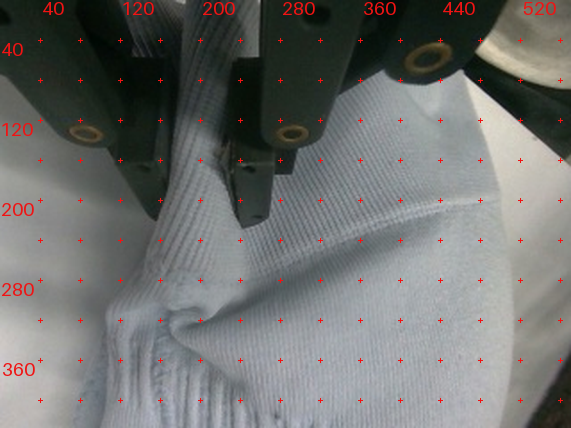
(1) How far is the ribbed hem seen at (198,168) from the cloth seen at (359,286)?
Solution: 6.2 centimetres
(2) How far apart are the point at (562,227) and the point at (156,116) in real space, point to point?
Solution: 28.2 centimetres
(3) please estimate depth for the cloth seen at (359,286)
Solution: 11.7 centimetres
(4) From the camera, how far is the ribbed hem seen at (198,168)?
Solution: 8.2 centimetres
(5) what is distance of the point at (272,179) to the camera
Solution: 8.3 centimetres
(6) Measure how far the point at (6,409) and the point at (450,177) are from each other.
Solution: 17.8 centimetres
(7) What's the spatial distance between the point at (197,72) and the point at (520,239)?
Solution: 23.8 centimetres
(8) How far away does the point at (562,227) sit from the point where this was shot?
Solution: 26.8 centimetres
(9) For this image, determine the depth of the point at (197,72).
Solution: 8.0 centimetres
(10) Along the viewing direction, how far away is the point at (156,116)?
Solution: 7.6 centimetres
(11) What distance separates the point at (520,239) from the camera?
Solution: 24.9 centimetres
